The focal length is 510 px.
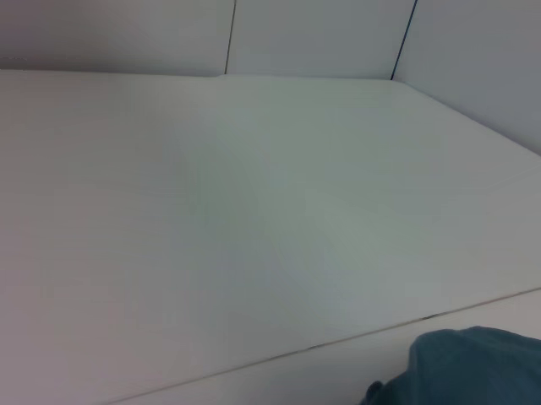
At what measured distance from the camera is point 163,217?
46.3 centimetres

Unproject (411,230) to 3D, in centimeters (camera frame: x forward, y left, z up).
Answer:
(52.7, -14.9, -2.5)

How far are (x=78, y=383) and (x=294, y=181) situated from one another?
0.335 meters

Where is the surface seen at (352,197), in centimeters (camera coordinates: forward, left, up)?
(56.6, -9.5, 0.9)

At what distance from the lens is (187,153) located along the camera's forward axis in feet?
1.927

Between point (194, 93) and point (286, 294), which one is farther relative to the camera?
point (194, 93)

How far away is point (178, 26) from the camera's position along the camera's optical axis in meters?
0.801

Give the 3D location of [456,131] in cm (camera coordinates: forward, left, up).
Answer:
(84.6, -31.2, 12.2)

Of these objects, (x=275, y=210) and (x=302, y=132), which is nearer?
(x=275, y=210)

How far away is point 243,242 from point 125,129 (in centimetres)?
25.0

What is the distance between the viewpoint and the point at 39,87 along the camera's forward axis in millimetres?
675

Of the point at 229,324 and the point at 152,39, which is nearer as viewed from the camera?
the point at 229,324

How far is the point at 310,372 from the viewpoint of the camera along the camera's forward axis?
0.335m

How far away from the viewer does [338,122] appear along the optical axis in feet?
2.541

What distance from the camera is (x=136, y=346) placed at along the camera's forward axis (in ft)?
1.075

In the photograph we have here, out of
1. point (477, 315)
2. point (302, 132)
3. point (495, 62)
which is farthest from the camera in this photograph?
point (495, 62)

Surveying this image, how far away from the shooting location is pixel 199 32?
82.3 cm

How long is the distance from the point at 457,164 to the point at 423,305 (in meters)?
0.350

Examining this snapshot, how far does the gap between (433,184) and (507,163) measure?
18.9 centimetres

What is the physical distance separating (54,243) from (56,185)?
94 millimetres

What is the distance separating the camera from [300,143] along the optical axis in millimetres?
676

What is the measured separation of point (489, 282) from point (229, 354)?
0.268m

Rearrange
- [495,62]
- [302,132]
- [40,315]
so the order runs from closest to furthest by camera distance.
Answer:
[40,315] → [302,132] → [495,62]
